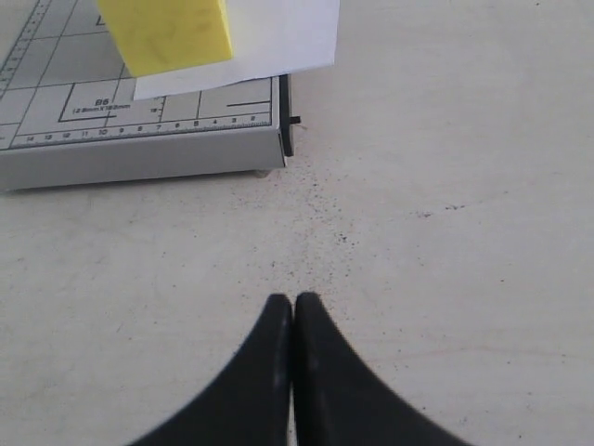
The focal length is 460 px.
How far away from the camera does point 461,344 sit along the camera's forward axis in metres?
0.196

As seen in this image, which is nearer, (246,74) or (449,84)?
(246,74)

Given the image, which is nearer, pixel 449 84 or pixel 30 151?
pixel 30 151

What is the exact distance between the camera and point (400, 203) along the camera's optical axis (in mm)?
241

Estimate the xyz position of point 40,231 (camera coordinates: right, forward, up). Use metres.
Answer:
(-0.143, 0.258, -0.015)

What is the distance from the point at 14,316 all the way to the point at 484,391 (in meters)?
0.220

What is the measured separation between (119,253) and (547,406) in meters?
0.208

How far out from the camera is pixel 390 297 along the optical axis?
0.212m

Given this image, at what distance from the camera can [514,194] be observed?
0.237 meters

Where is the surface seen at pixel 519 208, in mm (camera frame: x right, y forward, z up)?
(112, 232, -2)

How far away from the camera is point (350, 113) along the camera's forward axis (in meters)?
0.285

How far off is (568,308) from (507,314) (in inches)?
1.02

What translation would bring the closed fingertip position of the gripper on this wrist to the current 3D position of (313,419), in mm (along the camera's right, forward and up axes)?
(3, -51, 0)

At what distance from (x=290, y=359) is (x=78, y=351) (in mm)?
160

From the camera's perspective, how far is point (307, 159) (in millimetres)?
267

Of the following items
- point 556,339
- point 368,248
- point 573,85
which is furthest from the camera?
point 573,85

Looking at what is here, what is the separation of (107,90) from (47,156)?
1.97 inches

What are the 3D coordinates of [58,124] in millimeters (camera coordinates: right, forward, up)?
(-128, 251, 43)

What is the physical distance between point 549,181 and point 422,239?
7.5cm

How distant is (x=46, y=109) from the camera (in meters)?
0.260

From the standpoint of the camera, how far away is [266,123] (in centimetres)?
23.4

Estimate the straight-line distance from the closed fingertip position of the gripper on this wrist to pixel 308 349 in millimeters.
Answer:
33

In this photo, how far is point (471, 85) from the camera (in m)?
0.287

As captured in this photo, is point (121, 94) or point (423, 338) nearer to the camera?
point (423, 338)

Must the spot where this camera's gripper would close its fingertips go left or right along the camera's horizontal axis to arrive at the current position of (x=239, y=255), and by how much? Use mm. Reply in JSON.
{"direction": "left", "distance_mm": 28}

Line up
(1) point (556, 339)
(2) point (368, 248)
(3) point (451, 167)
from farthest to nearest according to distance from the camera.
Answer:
(3) point (451, 167)
(2) point (368, 248)
(1) point (556, 339)

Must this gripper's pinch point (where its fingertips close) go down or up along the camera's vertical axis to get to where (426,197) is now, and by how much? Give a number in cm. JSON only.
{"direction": "up", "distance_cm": 3.6}
